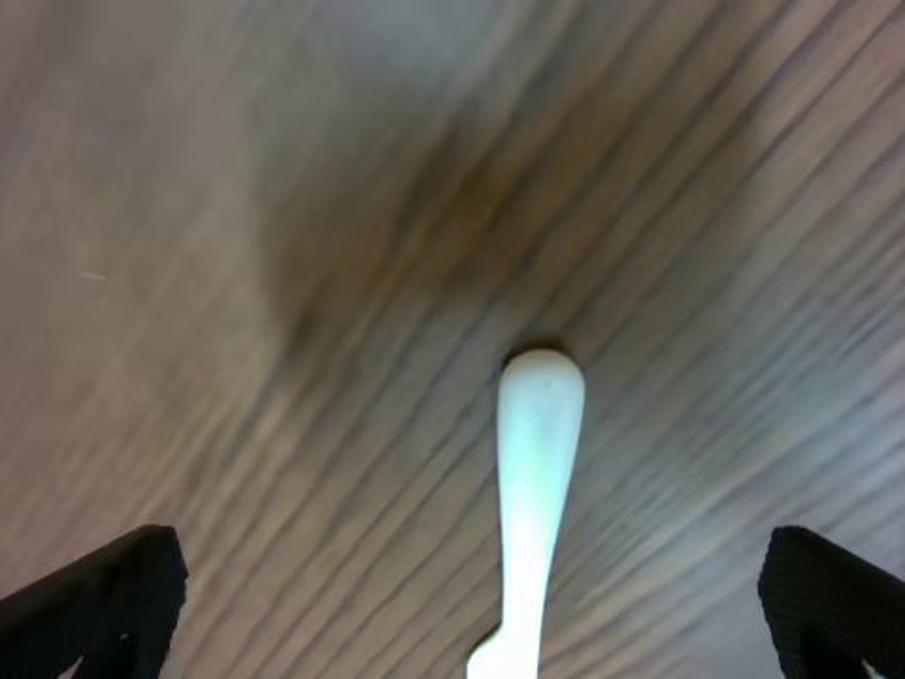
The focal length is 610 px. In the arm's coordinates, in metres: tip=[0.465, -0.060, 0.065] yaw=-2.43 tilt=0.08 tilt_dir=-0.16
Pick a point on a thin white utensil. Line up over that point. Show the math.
Thin white utensil: at (540, 398)
Going straight down, the gripper lands at: (477, 369)
Offset right in the picture: about 0.016 m
Offset up in the picture: about -0.006 m
Picture right, in the arm's axes = (cos(yaw), sin(yaw)) = (cos(-2.43), sin(-2.43)) = (-0.757, -0.653)
Picture up, in the arm's axes = (-sin(yaw), cos(yaw)) = (0.653, -0.757)
Move = offset right * picture right + offset up * picture up = 0.016 * (-0.757, -0.653) + (-0.006) * (0.653, -0.757) = (-0.016, -0.006) m
New position = tip + move = (0.465, -0.060) + (-0.016, -0.006) = (0.449, -0.066) m
Length of the move = sqrt((-0.016)^2 + (-0.006)^2) = 0.017 m
Lined up before moving (within 0.02 m)? 0.017 < 0.02, so yes
